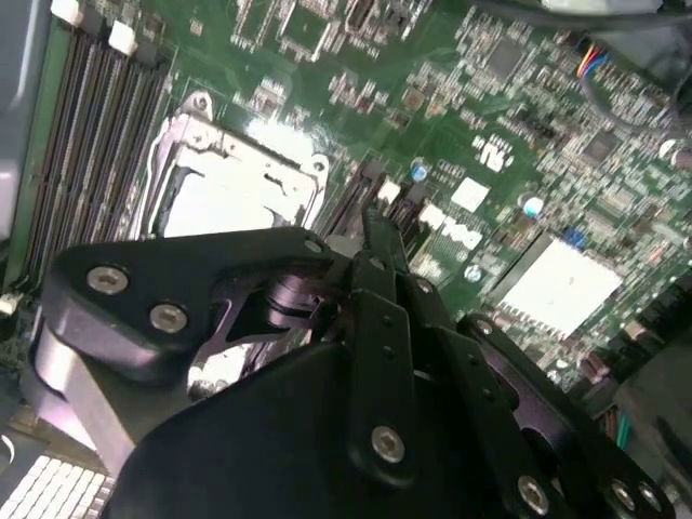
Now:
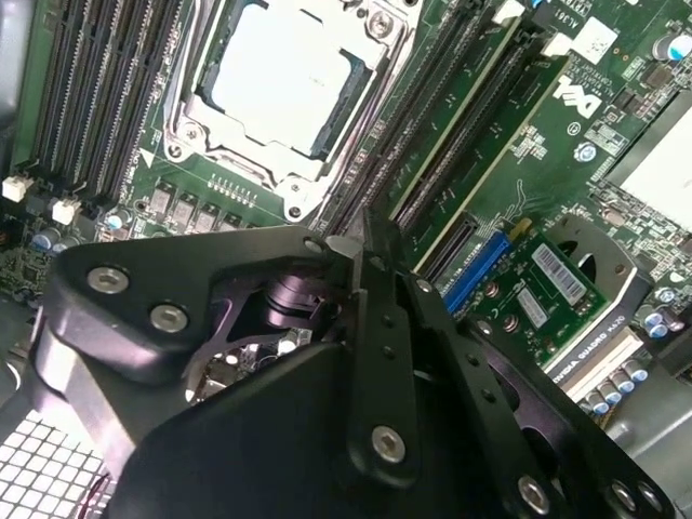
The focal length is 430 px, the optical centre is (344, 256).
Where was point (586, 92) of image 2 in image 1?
[469, 229]
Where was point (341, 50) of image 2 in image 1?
[264, 206]
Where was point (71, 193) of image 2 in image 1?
hidden
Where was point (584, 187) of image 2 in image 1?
[476, 298]
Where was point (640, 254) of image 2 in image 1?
[529, 347]
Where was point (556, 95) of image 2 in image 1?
[444, 233]
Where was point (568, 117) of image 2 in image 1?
[456, 248]
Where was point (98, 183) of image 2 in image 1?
hidden
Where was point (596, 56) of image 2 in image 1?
[473, 206]
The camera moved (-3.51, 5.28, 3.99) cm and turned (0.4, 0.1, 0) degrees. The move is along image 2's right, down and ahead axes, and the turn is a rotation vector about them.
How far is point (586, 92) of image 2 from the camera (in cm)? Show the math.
Same point in image 1: (469, 229)
Lens distortion: small
Without the rotation = (469, 229) rotated by (-0.4, -0.1, 0) degrees = (468, 232)
Parallax in y = 232 - 92 = 140 px
Pixels from centre = 232 - 256 = -24 px
Depth = (focal length * move down - pixels from centre * move ahead) / parallax = (430 * 5.28 - (-24) * 3.99) / 140 = (2270.4 - (-95.76)) / 140 = 2366.16 / 140 = 16.9 cm
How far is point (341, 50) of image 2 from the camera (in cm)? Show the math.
Same point in image 1: (264, 206)
Lens distortion: small
Without the rotation = (264, 206) rotated by (-0.4, -0.1, 0) degrees = (263, 209)
Parallax in y = 209 - 50 = 159 px
Pixels from centre = 209 - 256 = -47 px
Depth = (focal length * move down - pixels from centre * move ahead) / parallax = (430 * 5.28 - (-47) * 3.99) / 159 = (2270.4 - (-187.53)) / 159 = 2457.93 / 159 = 15.5 cm
